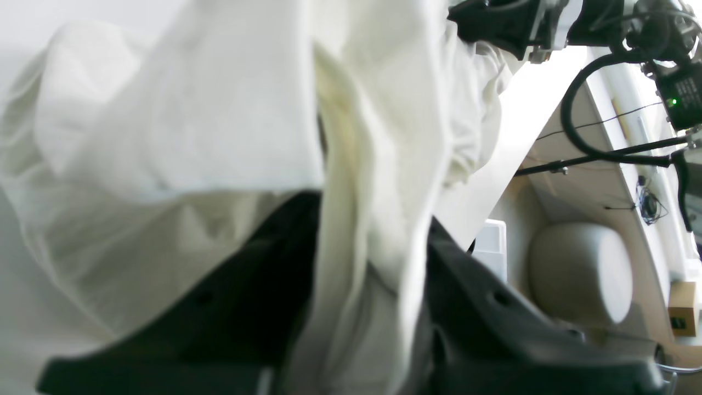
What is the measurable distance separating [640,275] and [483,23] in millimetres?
1521

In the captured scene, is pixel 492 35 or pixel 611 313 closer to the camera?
pixel 492 35

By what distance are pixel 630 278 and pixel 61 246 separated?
1778 millimetres

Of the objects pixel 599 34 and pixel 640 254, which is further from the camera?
pixel 640 254

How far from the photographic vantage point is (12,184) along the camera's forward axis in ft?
0.375

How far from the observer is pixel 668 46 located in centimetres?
24.9

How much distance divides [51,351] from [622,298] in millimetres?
1746

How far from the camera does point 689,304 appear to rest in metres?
1.173

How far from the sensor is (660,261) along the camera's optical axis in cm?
120.0

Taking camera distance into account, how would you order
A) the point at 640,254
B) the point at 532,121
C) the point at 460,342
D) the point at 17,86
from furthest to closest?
the point at 640,254 > the point at 532,121 > the point at 17,86 > the point at 460,342

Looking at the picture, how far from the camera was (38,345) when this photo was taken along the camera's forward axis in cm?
13.1

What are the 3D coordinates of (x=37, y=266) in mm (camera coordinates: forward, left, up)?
(128, 141, -29)

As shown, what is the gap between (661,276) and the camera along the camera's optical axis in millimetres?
1195

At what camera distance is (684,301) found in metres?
1.191

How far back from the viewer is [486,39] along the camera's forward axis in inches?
11.60

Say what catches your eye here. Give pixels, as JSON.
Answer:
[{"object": "t-shirt", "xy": [165, 120]}]

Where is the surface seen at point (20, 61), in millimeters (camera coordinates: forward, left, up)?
(133, 155, 64)
